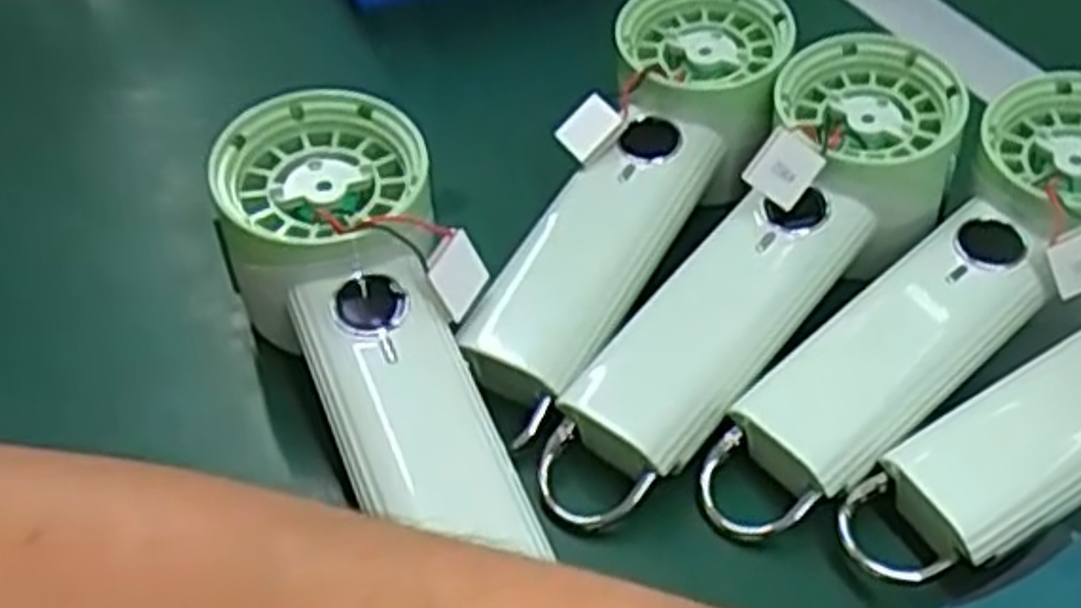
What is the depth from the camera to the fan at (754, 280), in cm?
35.2
